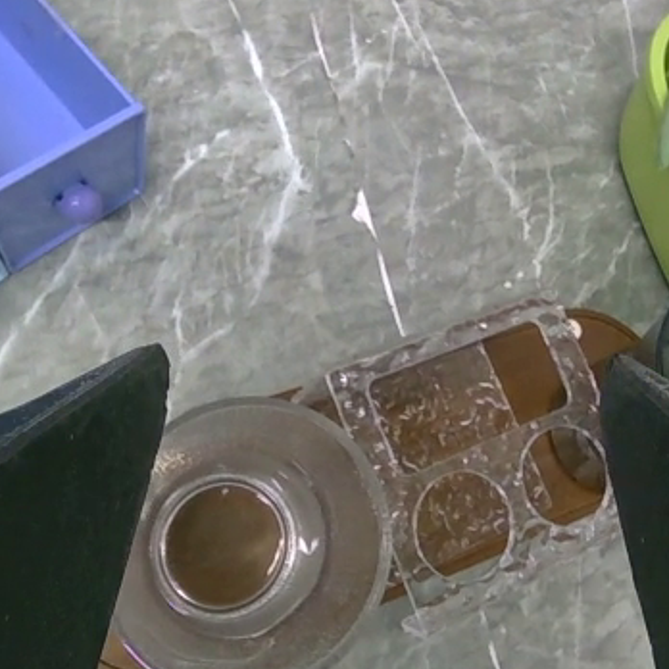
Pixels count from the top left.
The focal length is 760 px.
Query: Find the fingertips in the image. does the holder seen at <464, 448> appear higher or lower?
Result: lower
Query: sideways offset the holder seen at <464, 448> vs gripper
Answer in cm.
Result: right: 2.4 centimeters
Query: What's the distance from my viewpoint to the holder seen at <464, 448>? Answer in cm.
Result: 27.3 centimeters
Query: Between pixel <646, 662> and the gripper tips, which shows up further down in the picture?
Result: pixel <646, 662>
